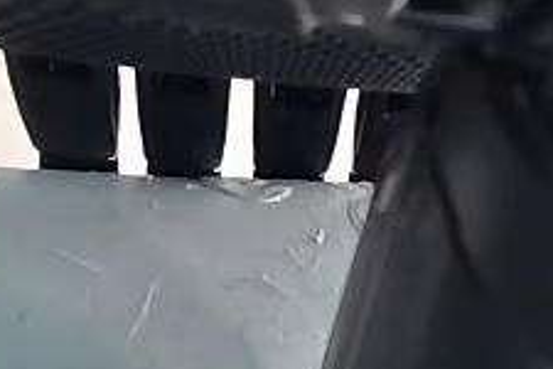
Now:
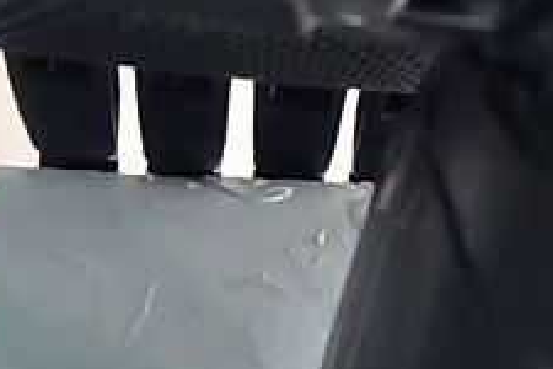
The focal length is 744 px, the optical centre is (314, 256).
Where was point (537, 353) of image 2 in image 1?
on the gripper
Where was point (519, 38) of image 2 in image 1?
on the gripper
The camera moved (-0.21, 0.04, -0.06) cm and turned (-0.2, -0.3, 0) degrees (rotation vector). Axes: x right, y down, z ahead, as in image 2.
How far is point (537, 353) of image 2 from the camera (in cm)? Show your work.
Same point in image 1: it moves with the camera, so can't triangulate
Estimated depth ≈ 5.4 cm
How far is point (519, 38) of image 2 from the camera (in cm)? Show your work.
Same point in image 1: it moves with the camera, so can't triangulate
Estimated depth ≈ 5.4 cm
